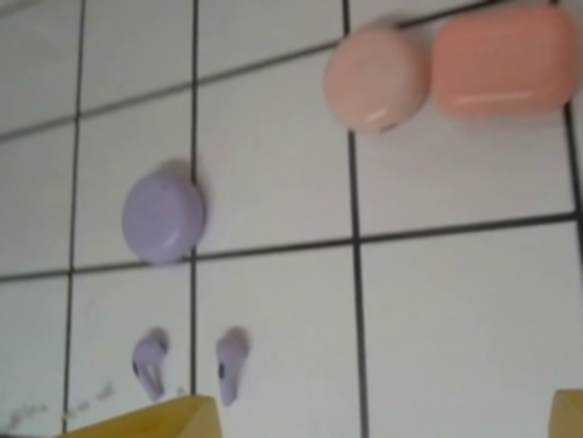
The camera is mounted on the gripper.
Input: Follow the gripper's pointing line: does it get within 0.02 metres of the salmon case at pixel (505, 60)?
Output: no
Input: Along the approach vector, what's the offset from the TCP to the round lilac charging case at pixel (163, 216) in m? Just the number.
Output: 0.200
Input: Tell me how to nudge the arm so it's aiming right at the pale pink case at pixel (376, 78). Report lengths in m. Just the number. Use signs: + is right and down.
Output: (+0.000, -0.010)
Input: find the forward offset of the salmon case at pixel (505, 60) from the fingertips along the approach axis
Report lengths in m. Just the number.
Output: 0.164
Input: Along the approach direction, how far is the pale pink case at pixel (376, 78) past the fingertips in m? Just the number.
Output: 0.187
